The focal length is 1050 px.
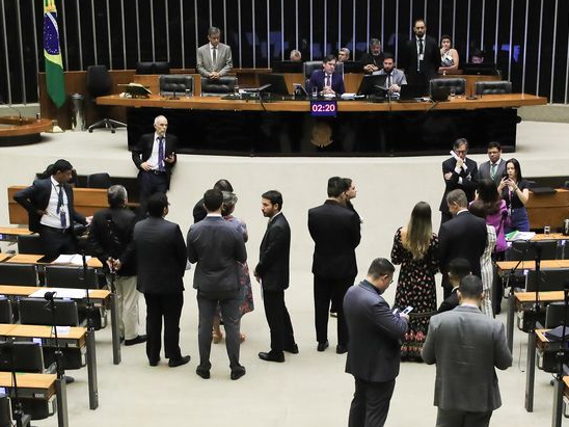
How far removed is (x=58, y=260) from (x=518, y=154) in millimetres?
7086

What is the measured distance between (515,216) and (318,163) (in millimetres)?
3210

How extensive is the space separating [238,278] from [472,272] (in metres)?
1.86

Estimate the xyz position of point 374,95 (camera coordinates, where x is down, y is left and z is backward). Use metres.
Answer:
(-1.51, -1.15, -13.57)

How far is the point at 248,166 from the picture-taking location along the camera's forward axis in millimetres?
13137

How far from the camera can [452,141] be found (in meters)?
13.9

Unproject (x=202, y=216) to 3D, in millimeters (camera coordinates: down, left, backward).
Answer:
(30, 716, -9365)

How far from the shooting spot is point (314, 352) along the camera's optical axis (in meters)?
9.31

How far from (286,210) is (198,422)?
5531 millimetres

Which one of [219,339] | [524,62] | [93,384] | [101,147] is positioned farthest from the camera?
[524,62]

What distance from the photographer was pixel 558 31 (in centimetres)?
1809

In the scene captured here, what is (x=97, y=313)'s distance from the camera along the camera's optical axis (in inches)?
361

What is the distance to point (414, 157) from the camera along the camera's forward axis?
1373 centimetres

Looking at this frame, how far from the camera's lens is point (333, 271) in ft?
29.3

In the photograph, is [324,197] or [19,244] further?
[324,197]

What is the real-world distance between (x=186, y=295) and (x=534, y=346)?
14.8 ft

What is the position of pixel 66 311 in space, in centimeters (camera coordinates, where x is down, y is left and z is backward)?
(75, 166, -814)

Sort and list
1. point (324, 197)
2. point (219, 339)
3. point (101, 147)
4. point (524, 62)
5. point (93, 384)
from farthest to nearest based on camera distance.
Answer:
point (524, 62) > point (101, 147) > point (324, 197) > point (219, 339) > point (93, 384)

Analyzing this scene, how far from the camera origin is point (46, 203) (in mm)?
10060

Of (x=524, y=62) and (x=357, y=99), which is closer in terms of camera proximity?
(x=357, y=99)

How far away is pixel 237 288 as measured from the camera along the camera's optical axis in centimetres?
840

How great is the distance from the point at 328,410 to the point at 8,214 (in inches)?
277

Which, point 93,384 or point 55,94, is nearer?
point 93,384
